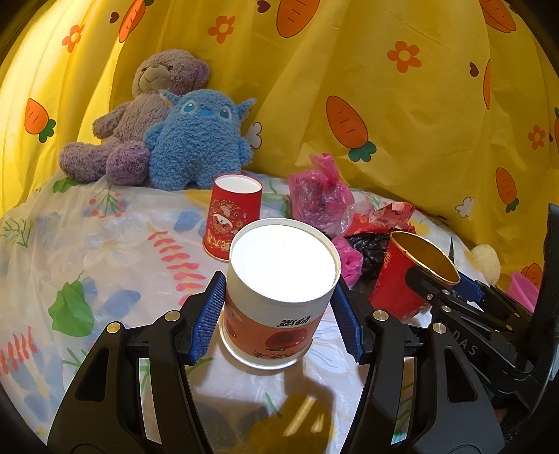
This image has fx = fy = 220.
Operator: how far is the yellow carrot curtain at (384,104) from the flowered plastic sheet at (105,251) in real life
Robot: They're about 21.8 in apart.
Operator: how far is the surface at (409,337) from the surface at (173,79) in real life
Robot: They're about 21.3 in apart.
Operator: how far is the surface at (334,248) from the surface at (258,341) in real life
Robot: They're about 2.5 in apart.
